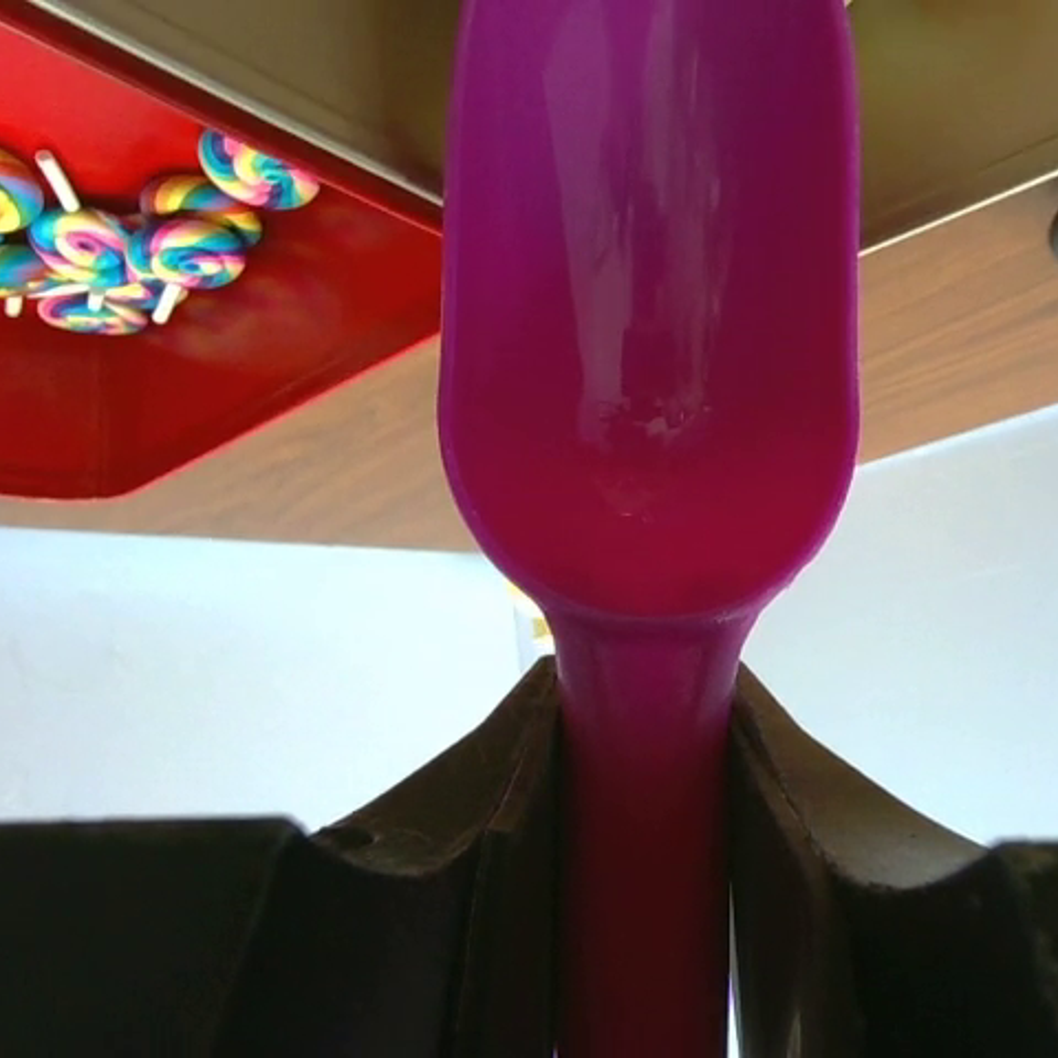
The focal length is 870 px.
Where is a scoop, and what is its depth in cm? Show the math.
Position in the image: (651, 402)
Edge pixels: (472, 529), (827, 529)
Span in pixels = 827 − 472 = 355 px
True span ≈ 4.2 cm
Distance from the camera = focal length × true span / span in pixels = 870 × 4.2 / 355 = 10.3 cm
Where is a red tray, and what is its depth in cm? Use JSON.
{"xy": [45, 413], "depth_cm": 24.5}
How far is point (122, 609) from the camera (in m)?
0.55
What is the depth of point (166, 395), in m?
0.24
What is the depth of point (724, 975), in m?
0.11
